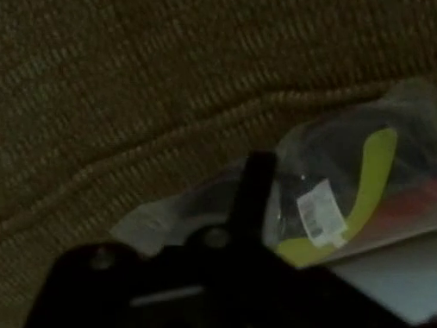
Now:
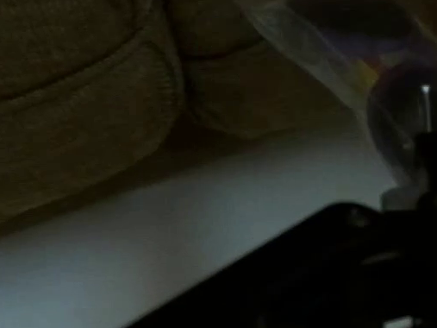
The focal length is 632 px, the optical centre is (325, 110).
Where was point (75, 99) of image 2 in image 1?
out of view
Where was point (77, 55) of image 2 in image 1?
out of view
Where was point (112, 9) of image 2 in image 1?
out of view
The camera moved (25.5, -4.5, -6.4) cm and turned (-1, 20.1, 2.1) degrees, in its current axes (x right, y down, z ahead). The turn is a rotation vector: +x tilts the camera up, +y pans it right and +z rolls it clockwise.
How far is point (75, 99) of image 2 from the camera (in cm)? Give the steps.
Match in image 1: out of view, so can't triangulate
Depth: about 33.8 cm
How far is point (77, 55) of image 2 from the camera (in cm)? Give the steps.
Match in image 1: out of view, so can't triangulate
Depth: about 32.7 cm
